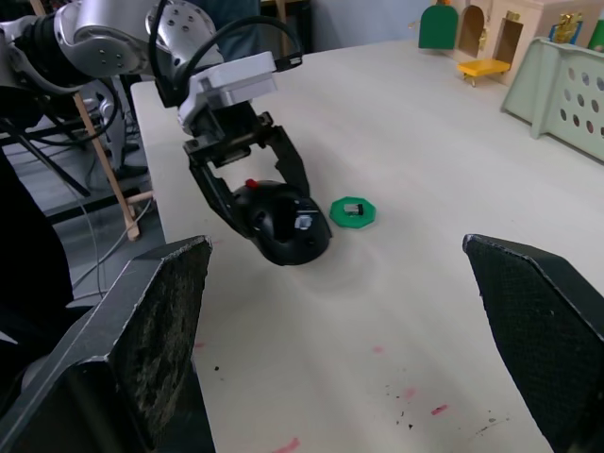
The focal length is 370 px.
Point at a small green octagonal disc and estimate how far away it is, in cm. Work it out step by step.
Position in the image: (351, 211)
Edges: (330, 209), (375, 215)
Apparent span = √((375 − 330)² + (215 − 209)²) = 45 px
Actual span ≈ 4.6 cm
Distance from the camera = focal length × actual span ÷ apparent span = 370 × 4.6 ÷ 45 = 37.8 cm
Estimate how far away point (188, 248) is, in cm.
8.5
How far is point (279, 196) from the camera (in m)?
0.304
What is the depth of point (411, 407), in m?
0.231
